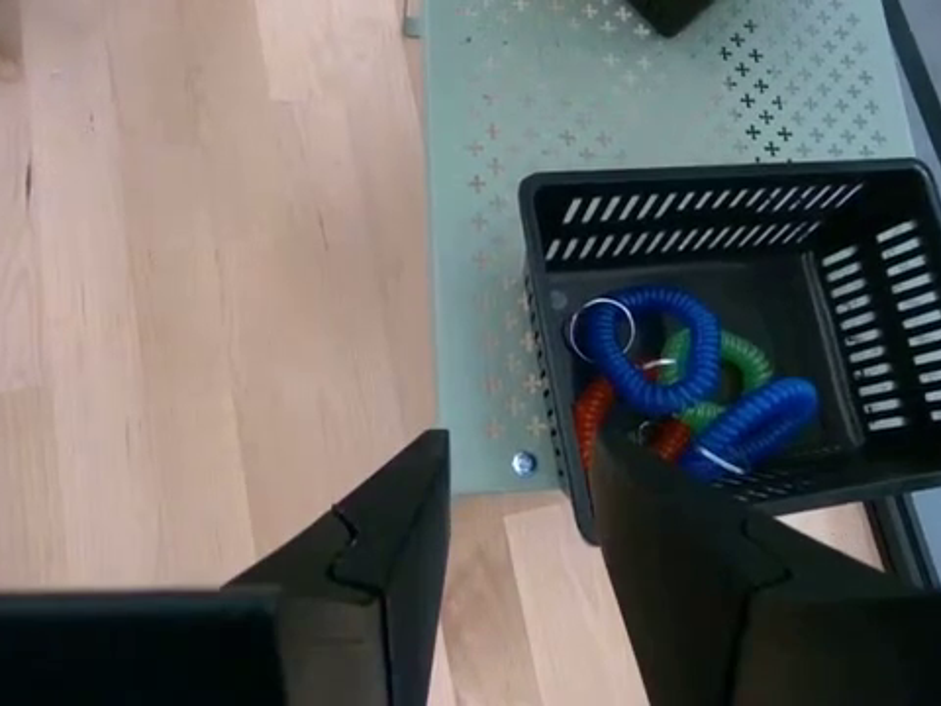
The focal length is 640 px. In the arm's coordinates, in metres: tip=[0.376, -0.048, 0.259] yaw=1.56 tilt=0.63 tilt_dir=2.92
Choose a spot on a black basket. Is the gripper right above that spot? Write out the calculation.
Black basket: pixel (863, 373)
Going straight down, the gripper lands at: (415, 500)
Error right in the picture ≈ 0.161 m
Error up in the picture ≈ 0.045 m
Picture right, in the arm's axes = (cos(yaw), sin(yaw)) = (cos(1.56), sin(1.56)) = (0.011, 1.000)
Picture up, in the arm's axes = (-sin(yaw), cos(yaw)) = (-1.000, 0.011)
Move = error right × picture right + error up × picture up = 0.161 × (0.011, 1.000) + 0.045 × (-1.000, 0.011) = (-0.043, 0.161) m
New position = tip + move = (0.376, -0.048) + (-0.043, 0.161) = (0.333, 0.113) m
Length of the move = √((-0.043)² + 0.161²) = 0.167 m
Lined up (within 0.02 m)? 0.167 ≥ 0.02, so no
